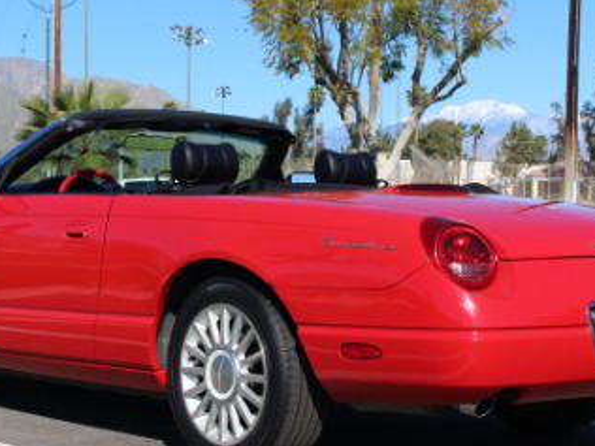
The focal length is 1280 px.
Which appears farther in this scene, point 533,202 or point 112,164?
point 112,164

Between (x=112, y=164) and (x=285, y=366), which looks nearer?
(x=285, y=366)

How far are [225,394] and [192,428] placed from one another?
24 cm

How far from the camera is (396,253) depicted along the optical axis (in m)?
4.68

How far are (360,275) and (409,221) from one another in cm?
27

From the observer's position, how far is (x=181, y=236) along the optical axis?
5.39m

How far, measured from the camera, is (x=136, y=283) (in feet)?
18.2

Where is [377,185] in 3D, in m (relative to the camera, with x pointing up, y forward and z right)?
(0.20, 6.78, 0.42)

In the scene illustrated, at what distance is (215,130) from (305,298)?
2.21m

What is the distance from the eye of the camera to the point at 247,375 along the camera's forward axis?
5121 millimetres

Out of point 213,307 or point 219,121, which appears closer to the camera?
point 213,307

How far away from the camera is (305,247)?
4.92m

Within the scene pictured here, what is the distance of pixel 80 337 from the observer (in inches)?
228

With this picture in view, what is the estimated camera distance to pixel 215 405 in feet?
17.2

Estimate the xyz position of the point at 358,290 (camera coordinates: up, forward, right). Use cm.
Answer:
(-25, 474, 23)

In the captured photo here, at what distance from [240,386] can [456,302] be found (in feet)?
3.46

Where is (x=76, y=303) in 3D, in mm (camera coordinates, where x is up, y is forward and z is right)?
(-371, 5824, -1013)

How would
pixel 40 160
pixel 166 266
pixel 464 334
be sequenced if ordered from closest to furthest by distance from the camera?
pixel 464 334 → pixel 166 266 → pixel 40 160

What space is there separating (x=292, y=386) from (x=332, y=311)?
1.18 feet

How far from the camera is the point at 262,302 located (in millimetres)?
5039

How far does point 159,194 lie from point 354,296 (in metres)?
1.30

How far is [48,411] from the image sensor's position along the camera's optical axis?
672 centimetres

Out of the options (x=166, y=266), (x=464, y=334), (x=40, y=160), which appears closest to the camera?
(x=464, y=334)
